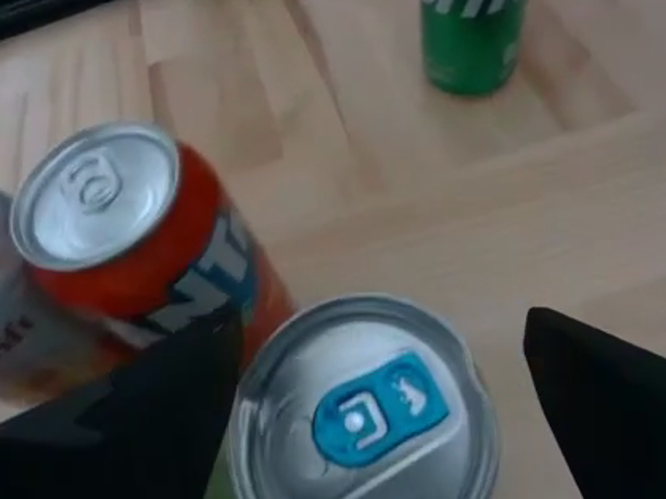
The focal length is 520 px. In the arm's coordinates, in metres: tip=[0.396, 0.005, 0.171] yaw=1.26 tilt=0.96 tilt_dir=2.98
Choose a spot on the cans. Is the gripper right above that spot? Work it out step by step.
Cans: pixel (364, 413)
Spot straight below the gripper: (391, 332)
Error right in the image ≈ -0.006 m
Error up in the image ≈ -0.019 m
Image right, in the arm's axes = (cos(yaw), sin(yaw)) = (cos(1.26), sin(1.26)) = (0.306, 0.952)
Image up, in the arm's axes = (-sin(yaw), cos(yaw)) = (-0.952, 0.306)
Move = error right × image right + error up × image up = -0.006 × (0.306, 0.952) + (-0.019) × (-0.952, 0.306) = (0.016, -0.012) m
Goal = tip + move = (0.396, 0.005) + (0.016, -0.012) = (0.412, -0.007) m
Length of the move = √(0.016² + (-0.012)²) = 0.02000 m
Lined up (within 0.02 m)? 0.02000 ≥ 0.02, so no
